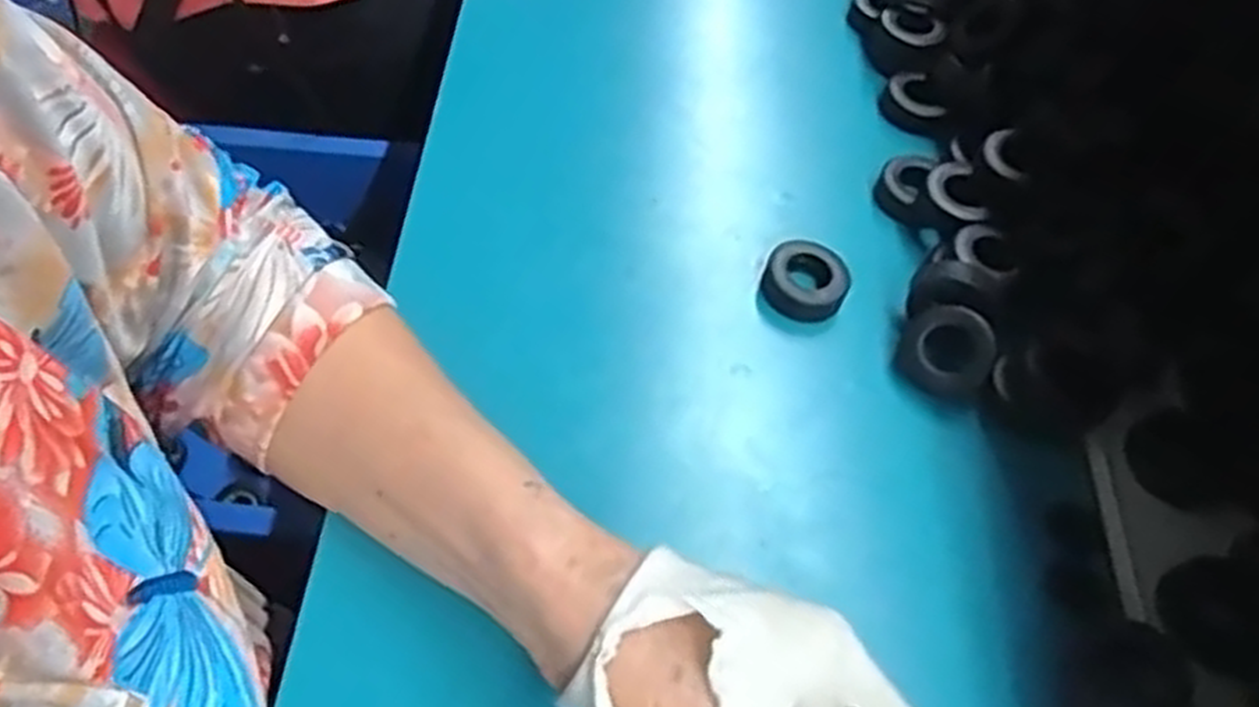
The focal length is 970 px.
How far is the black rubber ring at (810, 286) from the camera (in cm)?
44.6
